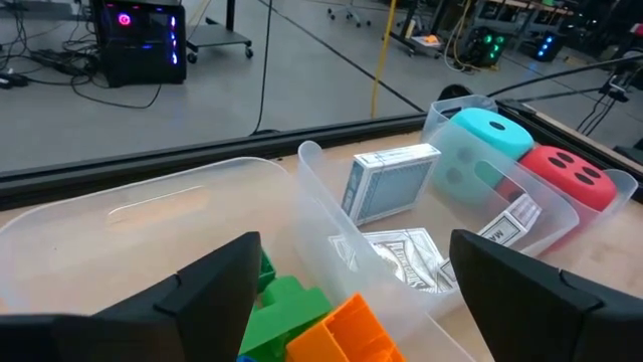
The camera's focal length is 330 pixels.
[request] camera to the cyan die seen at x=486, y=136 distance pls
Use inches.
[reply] 12.7 in
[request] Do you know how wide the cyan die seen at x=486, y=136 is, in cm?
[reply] 7.4 cm
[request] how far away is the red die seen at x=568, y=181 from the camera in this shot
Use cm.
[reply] 28.5 cm
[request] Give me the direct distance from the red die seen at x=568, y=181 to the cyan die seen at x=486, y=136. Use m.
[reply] 0.080 m
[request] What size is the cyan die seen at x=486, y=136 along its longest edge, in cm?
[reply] 10.8 cm
